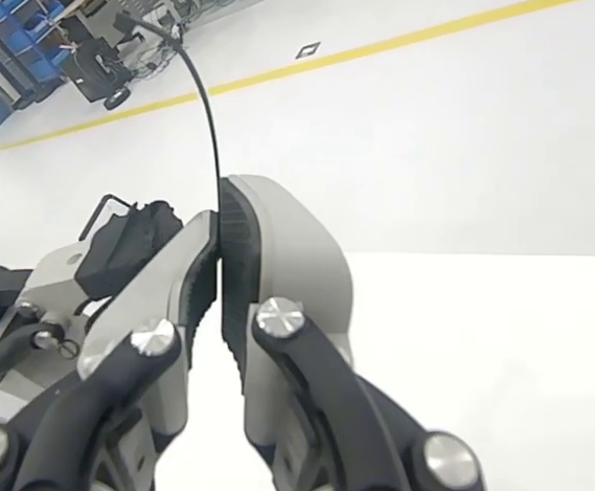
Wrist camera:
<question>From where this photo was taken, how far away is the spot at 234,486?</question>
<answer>45.3 centimetres</answer>
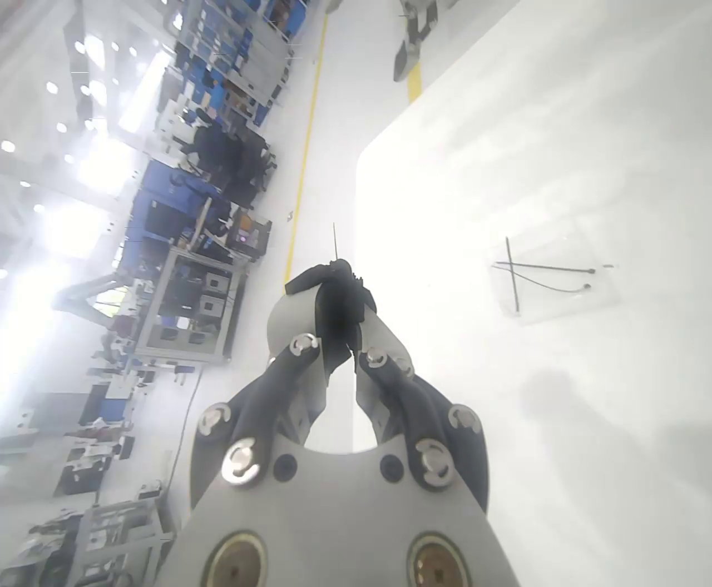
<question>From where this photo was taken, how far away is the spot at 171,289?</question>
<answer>315.7 centimetres</answer>
